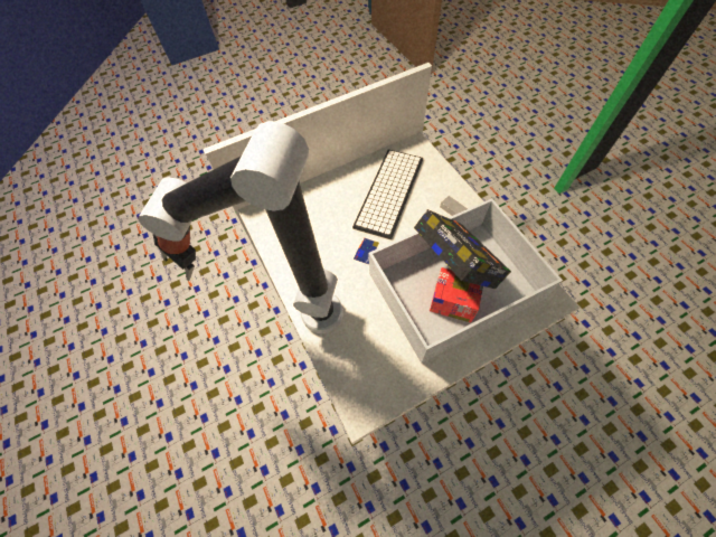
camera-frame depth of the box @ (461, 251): 0.90m.
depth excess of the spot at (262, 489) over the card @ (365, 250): 0.40m.
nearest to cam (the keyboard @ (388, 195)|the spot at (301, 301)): The spot at (301, 301).
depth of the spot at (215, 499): 1.57m.
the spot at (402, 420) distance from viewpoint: 1.69m.
